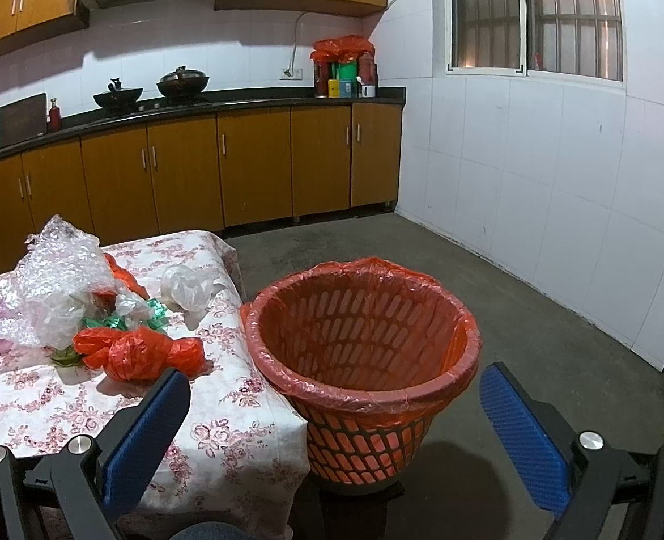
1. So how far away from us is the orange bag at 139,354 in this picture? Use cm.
28.5 cm.
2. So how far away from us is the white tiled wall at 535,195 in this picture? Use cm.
135.9 cm.
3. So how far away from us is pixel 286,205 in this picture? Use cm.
202.6 cm.
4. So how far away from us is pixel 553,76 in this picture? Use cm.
112.9 cm.
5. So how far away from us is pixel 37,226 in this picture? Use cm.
138.1 cm.
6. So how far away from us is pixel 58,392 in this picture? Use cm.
27.2 cm.
